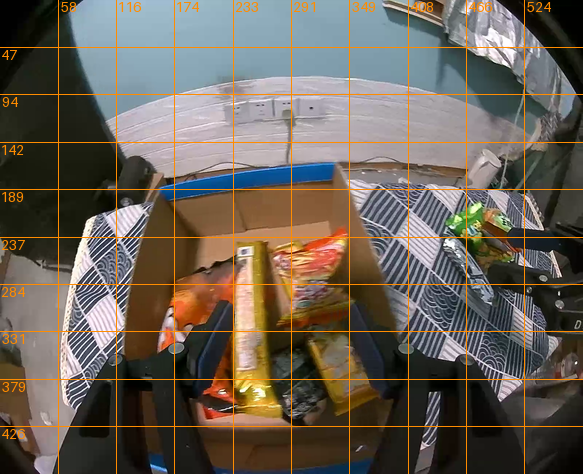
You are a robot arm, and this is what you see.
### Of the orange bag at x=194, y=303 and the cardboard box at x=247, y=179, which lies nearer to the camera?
The orange bag is nearer.

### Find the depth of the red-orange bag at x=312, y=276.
18.6cm.

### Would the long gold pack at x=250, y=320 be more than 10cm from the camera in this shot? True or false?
true

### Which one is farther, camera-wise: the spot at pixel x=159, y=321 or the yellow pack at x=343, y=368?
My answer is the spot at pixel x=159, y=321.

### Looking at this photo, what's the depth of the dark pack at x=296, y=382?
It's 18.6cm away.

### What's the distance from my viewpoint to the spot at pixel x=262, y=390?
Its depth is about 15.7cm.

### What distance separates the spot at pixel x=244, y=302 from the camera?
Around 21.9cm.

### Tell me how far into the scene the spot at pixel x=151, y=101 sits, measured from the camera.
That's 55.6cm.

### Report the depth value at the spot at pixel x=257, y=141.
I'd estimate 78.5cm.

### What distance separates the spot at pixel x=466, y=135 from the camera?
The depth is 70.1cm.

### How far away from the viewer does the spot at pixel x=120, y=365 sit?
About 5.6cm from the camera.

